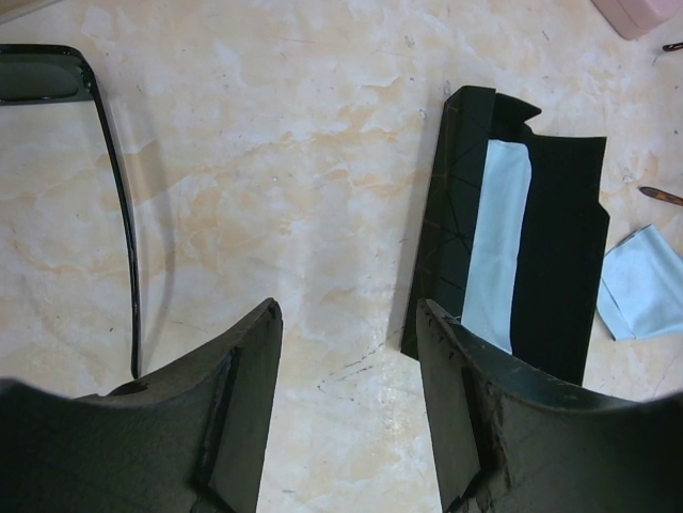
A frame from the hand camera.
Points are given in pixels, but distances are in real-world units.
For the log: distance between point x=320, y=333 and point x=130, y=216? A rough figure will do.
119 mm.
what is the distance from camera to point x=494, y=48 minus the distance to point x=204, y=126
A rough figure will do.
52 mm.
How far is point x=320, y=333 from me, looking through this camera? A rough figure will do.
238 mm.
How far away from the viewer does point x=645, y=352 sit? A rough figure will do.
300 mm.
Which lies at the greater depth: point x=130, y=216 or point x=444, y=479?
Point x=130, y=216.
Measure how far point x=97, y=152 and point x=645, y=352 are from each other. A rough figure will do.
376 mm.
